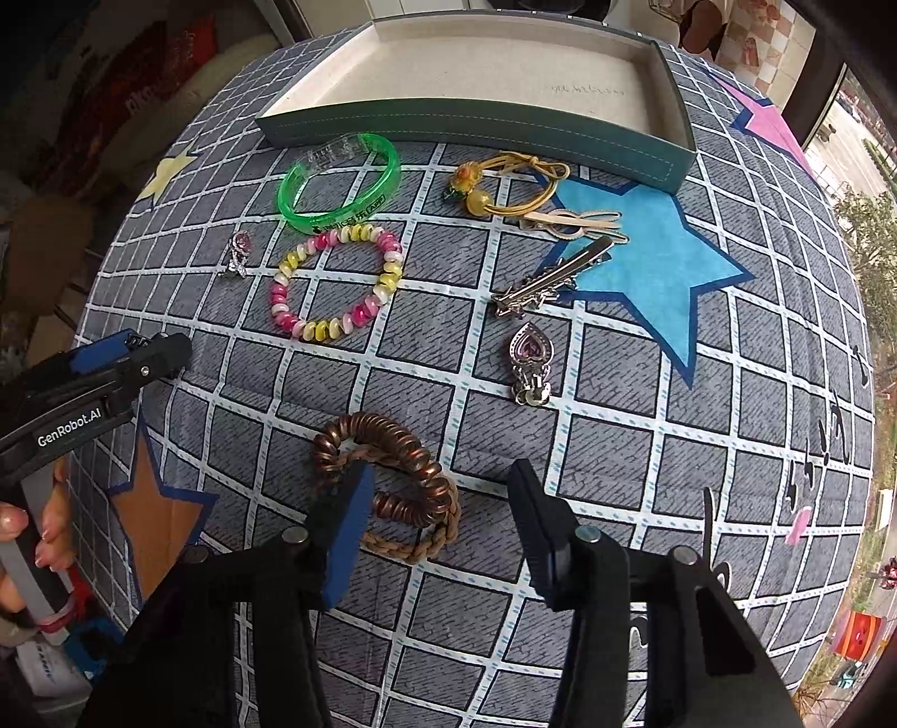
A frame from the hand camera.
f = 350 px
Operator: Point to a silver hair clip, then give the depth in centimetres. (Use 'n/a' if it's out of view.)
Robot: column 553, row 278, 14 cm
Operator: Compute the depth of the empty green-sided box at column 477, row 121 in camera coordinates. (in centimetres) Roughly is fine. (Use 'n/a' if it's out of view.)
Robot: 15 cm.
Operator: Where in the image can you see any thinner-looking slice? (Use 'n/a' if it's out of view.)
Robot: n/a
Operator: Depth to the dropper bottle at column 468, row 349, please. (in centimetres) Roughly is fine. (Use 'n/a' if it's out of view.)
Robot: n/a
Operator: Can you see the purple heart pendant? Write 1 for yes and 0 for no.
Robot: 1
